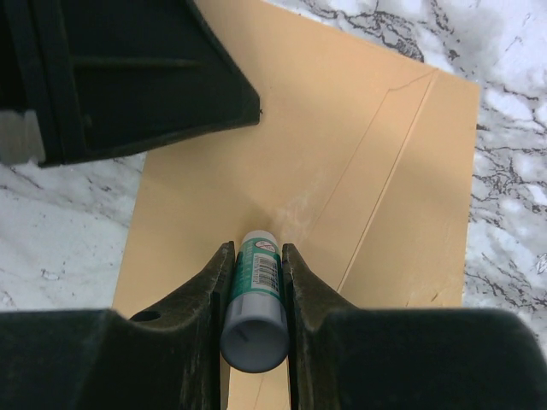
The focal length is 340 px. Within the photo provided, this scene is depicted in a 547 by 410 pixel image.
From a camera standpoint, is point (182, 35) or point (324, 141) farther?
point (324, 141)

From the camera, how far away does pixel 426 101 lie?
145 millimetres

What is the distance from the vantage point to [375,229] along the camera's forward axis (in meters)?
0.163

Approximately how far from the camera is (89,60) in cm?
8.2

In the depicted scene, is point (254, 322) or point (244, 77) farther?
point (244, 77)

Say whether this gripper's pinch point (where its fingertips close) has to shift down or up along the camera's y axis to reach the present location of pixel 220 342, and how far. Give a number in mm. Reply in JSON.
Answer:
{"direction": "down", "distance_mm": 19}

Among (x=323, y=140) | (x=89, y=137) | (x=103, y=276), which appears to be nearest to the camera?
(x=89, y=137)

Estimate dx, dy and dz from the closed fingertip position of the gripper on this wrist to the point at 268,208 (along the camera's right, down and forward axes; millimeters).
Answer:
(2, -19, 11)

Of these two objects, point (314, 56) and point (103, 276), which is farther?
point (103, 276)

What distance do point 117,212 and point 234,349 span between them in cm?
10.3

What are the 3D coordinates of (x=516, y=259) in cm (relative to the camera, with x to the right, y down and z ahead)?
(12.4, 2.7, 17.0)

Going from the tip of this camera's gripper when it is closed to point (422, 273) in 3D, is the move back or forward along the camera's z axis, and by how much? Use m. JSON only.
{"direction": "forward", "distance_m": 0.022}

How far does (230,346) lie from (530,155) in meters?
0.158

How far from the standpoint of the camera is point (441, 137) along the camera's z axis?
5.92 inches

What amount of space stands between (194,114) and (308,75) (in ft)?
0.181

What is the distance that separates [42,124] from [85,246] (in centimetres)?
11.3

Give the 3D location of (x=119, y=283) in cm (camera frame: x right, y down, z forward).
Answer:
(-8.3, 4.0, 17.6)

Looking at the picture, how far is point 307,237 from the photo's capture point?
0.164m

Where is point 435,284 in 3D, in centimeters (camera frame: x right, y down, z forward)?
(8.3, 4.0, 17.3)

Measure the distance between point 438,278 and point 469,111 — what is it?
8.4 cm

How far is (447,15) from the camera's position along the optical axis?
13.7 cm

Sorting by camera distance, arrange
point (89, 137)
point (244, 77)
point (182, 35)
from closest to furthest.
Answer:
point (89, 137) → point (182, 35) → point (244, 77)

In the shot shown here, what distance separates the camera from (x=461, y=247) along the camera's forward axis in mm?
168

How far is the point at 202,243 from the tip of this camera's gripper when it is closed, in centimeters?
3.6

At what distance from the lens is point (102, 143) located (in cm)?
8.7

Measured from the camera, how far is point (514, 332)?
3.2 cm

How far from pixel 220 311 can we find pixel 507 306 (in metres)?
0.166
